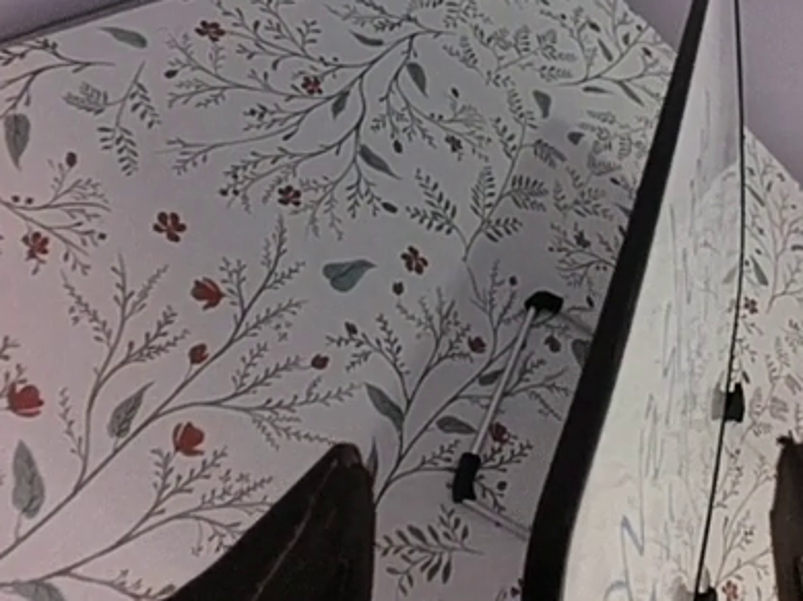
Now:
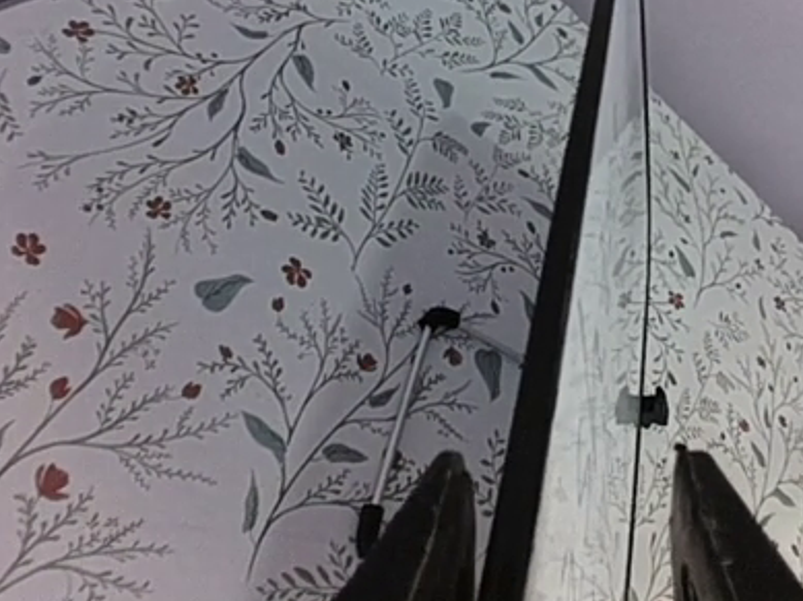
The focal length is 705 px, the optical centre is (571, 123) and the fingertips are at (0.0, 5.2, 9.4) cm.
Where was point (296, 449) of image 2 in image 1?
[412, 419]
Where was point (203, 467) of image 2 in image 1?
[329, 431]
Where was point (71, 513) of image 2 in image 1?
[205, 468]
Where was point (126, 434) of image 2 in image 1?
[259, 398]
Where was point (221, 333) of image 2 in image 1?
[347, 311]
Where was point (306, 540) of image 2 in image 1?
[419, 501]
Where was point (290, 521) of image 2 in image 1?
[405, 484]
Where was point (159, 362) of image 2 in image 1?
[291, 334]
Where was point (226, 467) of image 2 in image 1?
[349, 432]
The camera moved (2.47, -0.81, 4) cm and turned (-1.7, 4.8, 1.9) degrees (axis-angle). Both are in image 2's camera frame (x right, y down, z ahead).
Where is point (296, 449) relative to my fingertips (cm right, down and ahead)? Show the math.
In image 1: (412, 419)
Lens distortion: too large to triangulate
Estimated depth ≈ 28.6 cm
Right of the camera ≈ -12.8 cm
Down from the camera ≈ 15.1 cm
Offset = (right, down, depth) − fingertips = (-12.8, 15.1, 28.6) − (0.0, 5.2, 9.4) = (-12.8, 9.9, 19.2) cm
Between the fingers? no
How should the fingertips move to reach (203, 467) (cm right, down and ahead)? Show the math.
In image 1: (329, 431)
Lens distortion: too large to triangulate
Estimated depth ≈ 25.1 cm
Right of the camera ≈ -15.9 cm
Down from the camera ≈ 14.9 cm
Offset = (right, down, depth) − fingertips = (-15.9, 14.9, 25.1) − (0.0, 5.2, 9.4) = (-15.9, 9.7, 15.7) cm
Between the fingers? no
